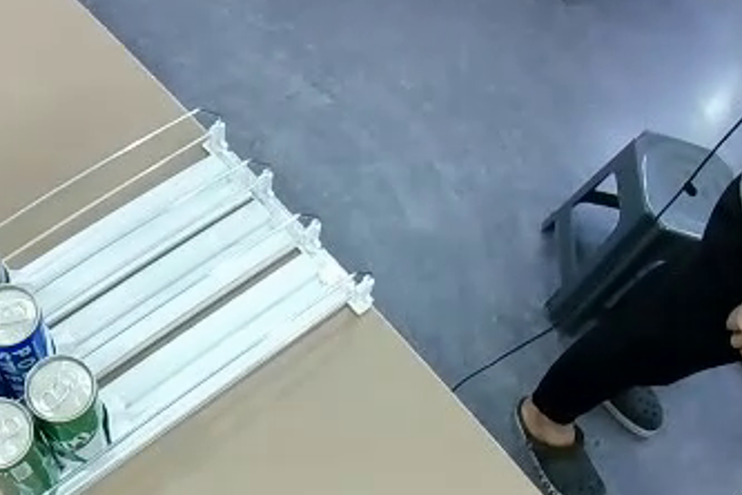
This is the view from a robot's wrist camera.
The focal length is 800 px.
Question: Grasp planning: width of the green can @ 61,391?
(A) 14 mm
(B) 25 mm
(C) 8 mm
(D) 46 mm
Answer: (D) 46 mm

